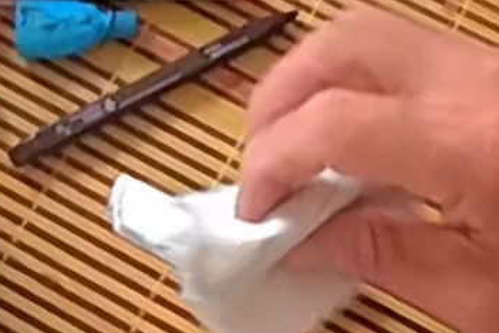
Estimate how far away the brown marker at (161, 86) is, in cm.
44.0
